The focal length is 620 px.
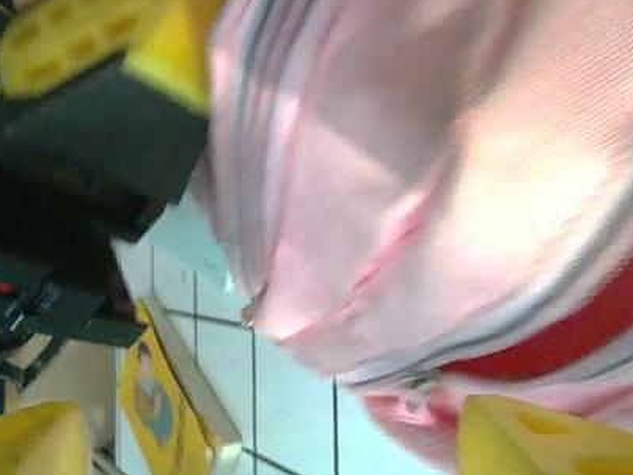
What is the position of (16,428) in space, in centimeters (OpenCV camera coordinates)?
(-3.9, 2.5, 7.9)

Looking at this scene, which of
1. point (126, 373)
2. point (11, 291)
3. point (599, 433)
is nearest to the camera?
point (599, 433)

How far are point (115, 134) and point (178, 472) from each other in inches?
19.15

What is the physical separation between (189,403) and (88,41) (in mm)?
444

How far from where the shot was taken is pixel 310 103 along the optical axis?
14.0cm

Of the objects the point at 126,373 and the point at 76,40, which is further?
the point at 126,373

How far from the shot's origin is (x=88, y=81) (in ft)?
0.473

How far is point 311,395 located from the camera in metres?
0.443

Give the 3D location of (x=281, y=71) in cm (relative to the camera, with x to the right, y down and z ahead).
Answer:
(-0.8, -3.7, 13.8)

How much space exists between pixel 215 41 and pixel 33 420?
9.5 cm

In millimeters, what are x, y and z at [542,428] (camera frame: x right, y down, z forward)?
(28, 24, 83)

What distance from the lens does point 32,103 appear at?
146 millimetres

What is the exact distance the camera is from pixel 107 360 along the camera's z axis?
2.674 feet

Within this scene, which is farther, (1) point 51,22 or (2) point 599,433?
(1) point 51,22

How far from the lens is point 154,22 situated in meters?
0.147

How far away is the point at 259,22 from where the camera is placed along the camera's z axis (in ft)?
0.441

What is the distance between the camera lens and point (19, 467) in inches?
2.74

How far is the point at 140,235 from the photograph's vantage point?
0.191m

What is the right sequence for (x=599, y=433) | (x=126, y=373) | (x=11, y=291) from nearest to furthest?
(x=599, y=433) → (x=11, y=291) → (x=126, y=373)

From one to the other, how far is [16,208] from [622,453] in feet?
0.462

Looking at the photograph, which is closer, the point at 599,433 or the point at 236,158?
the point at 599,433

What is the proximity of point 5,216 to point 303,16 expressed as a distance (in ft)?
0.288

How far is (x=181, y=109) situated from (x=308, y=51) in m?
0.043
